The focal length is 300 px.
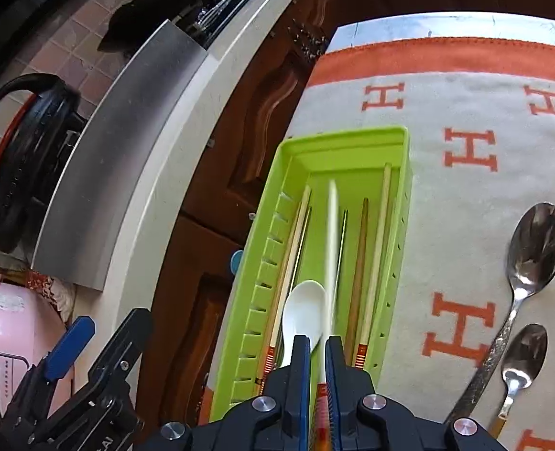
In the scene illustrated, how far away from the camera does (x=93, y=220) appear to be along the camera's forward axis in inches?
10.64

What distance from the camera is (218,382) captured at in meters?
0.201

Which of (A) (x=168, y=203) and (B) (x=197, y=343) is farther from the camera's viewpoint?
(B) (x=197, y=343)

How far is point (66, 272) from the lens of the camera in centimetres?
24.2

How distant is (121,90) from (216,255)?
0.799 ft

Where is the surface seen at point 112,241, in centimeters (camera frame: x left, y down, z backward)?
(18.2, 1.0, -28.7)

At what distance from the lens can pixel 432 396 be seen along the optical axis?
0.150 m

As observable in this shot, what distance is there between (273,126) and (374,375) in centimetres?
38.2

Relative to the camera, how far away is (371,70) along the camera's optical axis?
308 mm

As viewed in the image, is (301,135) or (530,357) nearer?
(530,357)

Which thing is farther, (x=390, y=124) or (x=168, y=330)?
(x=168, y=330)

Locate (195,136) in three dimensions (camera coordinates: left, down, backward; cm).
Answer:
(9.2, -10.1, -30.9)

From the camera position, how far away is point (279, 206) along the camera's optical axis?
0.847ft

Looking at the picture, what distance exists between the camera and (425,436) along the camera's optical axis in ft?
0.179

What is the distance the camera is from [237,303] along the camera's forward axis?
0.727ft

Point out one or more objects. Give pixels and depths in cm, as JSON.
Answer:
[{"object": "orange-and-grey cloth", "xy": [493, 104], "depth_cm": 20.2}]

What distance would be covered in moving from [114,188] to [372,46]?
0.358 meters

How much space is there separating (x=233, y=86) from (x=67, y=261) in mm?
277
